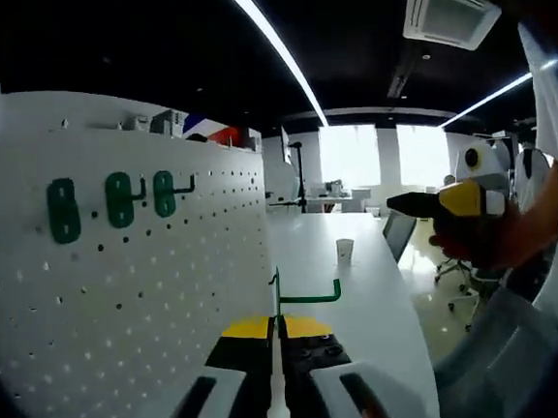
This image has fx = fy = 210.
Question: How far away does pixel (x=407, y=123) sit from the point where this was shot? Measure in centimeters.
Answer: 457.2 cm

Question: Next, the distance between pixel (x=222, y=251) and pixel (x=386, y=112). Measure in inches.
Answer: 219.2 in

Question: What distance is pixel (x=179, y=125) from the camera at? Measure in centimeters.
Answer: 257.7 cm

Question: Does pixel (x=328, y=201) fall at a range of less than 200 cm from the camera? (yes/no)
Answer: No

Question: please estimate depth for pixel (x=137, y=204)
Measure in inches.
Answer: 5.7 in

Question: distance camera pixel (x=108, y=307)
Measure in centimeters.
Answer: 10.7 cm

